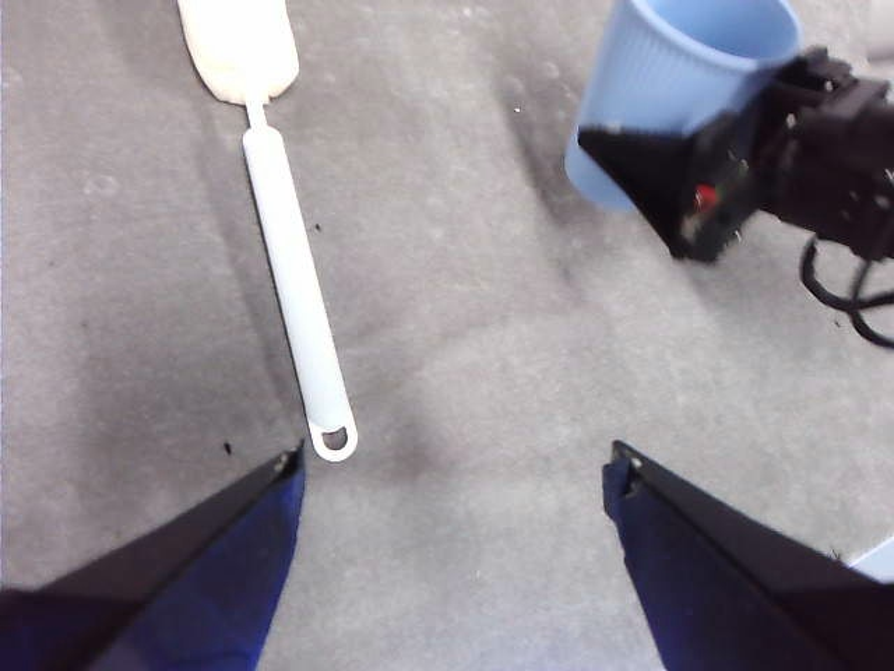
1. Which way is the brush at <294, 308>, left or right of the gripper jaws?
left
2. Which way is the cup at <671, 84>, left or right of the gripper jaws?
right
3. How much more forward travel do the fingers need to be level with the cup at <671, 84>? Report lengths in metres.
approximately 0.177 metres
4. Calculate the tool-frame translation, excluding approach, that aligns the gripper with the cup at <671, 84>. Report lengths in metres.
right 0.091 metres; up 0.077 metres
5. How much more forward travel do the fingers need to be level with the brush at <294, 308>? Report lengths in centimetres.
approximately 15.4 centimetres
